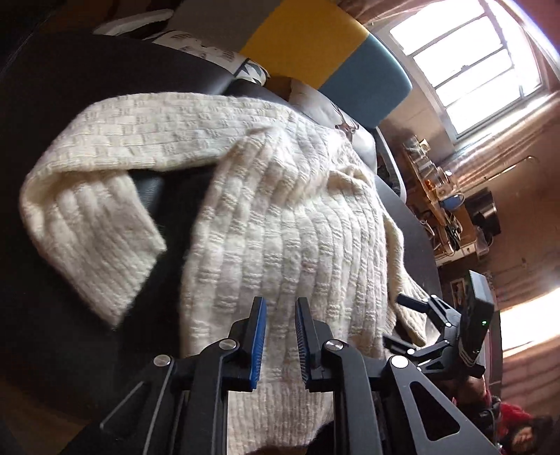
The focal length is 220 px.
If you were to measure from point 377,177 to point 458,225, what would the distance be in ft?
5.590

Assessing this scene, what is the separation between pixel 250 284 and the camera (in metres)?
0.144

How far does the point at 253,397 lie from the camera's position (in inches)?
4.85

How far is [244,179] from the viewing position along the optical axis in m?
0.168

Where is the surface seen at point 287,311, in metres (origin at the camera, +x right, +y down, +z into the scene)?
(0.006, 0.048, 0.149)

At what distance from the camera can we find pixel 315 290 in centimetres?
15.9

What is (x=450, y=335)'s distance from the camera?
0.543ft

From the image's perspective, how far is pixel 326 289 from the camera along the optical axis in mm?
161

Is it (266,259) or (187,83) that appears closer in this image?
(266,259)

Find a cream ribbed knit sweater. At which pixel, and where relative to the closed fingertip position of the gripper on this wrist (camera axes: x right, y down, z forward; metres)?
[280,210], offset (0.001, -0.063, 0.050)

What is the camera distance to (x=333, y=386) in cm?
6.6

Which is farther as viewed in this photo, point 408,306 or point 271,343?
point 408,306

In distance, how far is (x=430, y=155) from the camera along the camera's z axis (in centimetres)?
130.5

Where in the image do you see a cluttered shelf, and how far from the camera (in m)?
[438, 182], 1.164 m

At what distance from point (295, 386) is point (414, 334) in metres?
0.242

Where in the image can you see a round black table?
(70, 105)

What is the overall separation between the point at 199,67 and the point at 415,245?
0.665 metres

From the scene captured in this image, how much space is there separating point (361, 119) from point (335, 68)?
0.300m

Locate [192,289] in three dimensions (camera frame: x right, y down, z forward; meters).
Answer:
(-0.056, 0.029, 0.127)

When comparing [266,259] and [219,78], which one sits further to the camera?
[219,78]
